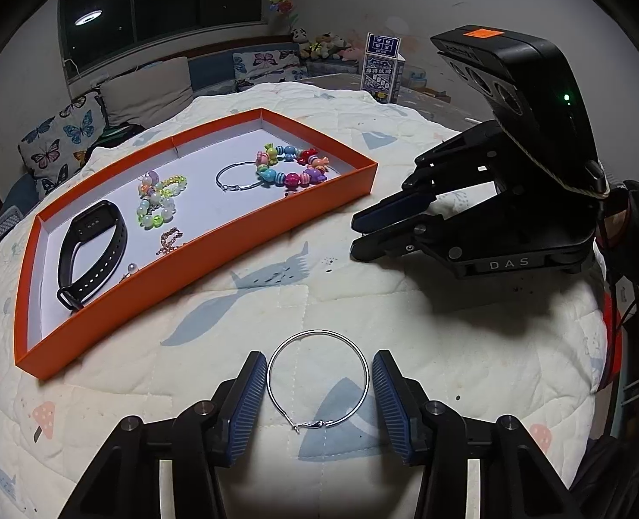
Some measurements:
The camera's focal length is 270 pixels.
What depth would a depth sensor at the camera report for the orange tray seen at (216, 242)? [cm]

Around 14.3 cm.

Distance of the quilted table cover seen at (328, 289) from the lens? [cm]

Around 15.1 cm.

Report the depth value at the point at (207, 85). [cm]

Around 151.6 cm.

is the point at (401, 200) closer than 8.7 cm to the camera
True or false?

False.

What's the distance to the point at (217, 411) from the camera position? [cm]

Around 7.2 cm.

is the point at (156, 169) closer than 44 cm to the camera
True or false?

True.

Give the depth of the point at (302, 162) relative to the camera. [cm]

Around 24.4 cm.

